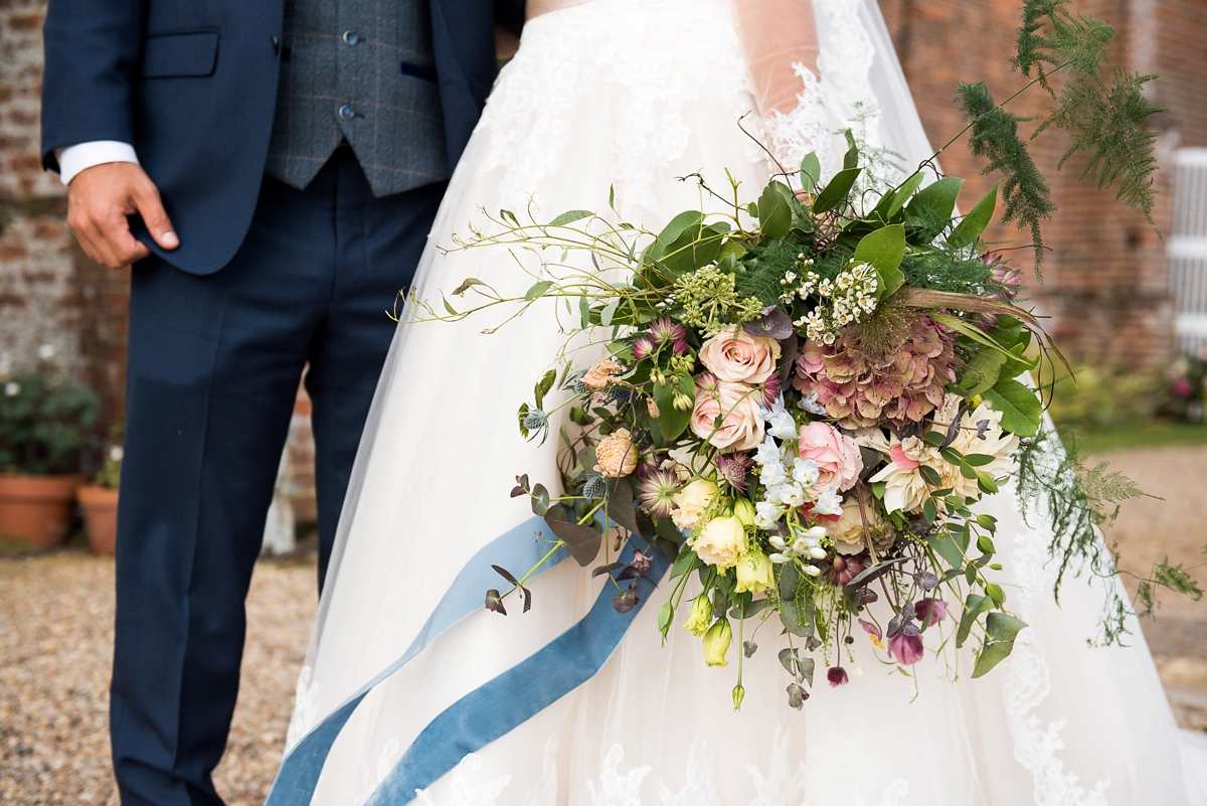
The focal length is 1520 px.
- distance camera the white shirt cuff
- 4.7 feet
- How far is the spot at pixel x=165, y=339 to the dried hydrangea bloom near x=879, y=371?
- 2.4 feet
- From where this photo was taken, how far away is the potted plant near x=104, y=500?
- 9.6 feet
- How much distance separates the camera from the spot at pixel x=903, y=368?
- 3.8 feet
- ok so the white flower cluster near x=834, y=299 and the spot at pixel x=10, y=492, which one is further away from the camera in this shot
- the spot at pixel x=10, y=492
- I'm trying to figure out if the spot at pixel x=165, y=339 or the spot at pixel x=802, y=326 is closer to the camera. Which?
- the spot at pixel x=802, y=326
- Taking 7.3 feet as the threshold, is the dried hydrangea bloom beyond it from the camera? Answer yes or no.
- no
